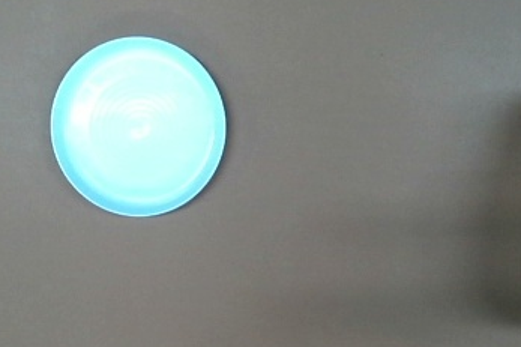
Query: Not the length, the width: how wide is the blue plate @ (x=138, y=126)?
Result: Around 0.187 metres.
